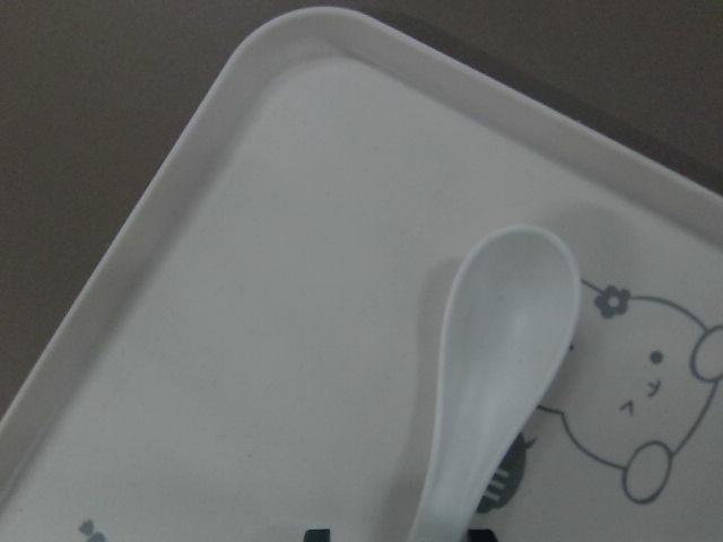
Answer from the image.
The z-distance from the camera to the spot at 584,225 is 6.5 inches.
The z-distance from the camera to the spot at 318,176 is 7.0 inches.
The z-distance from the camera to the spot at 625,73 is 6.8 inches.
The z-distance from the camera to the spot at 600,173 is 6.5 inches.
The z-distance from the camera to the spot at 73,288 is 7.3 inches.
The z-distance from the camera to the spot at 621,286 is 6.4 inches.
